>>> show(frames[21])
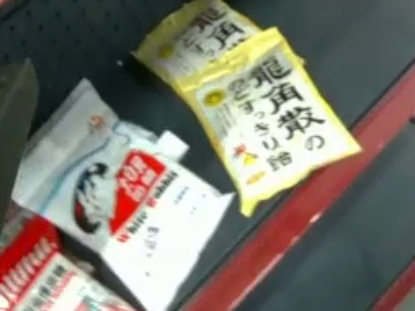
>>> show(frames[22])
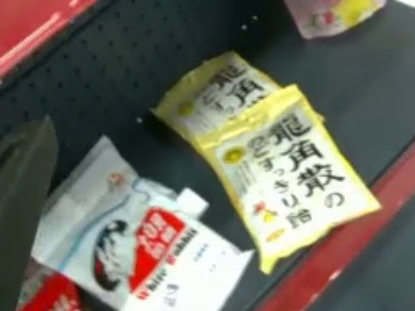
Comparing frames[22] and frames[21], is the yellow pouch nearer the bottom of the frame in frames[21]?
no
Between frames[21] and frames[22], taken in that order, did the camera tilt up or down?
up
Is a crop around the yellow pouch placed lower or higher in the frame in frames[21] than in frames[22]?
higher
